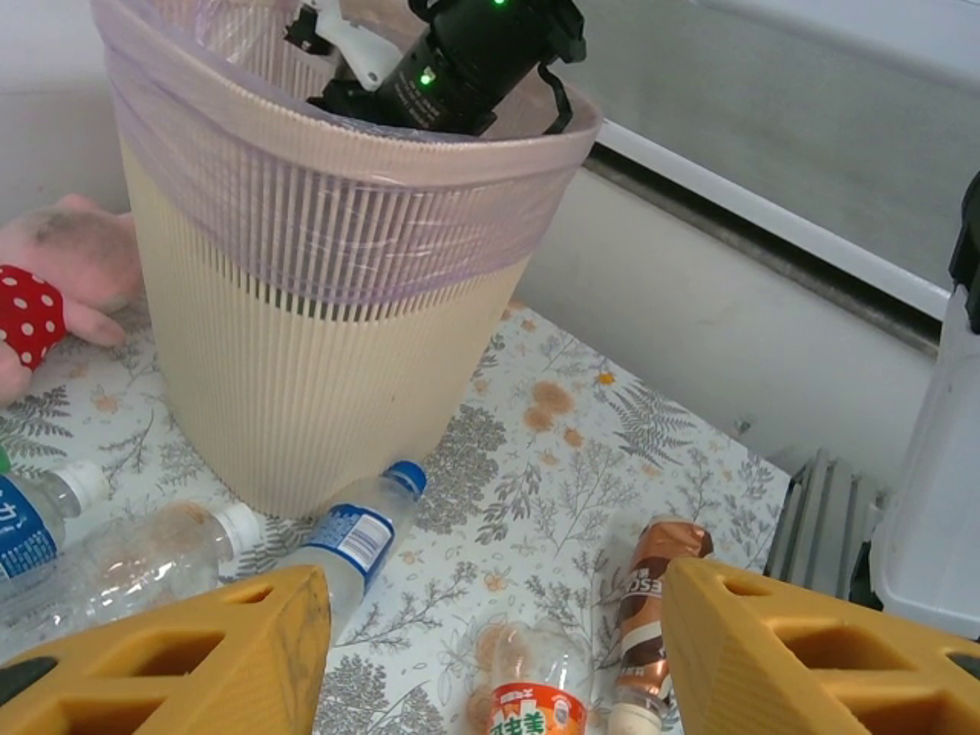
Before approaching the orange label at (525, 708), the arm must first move 2.0 centimetres to the right and 24.3 centimetres down.
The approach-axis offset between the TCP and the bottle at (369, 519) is 24.4 centimetres.
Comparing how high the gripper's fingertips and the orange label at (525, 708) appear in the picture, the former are higher.
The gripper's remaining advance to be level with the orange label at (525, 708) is 15.1 centimetres.
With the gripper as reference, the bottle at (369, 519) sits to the left.
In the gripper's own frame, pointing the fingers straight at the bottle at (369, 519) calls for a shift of 7.9 centimetres to the left and 18.7 centimetres down.
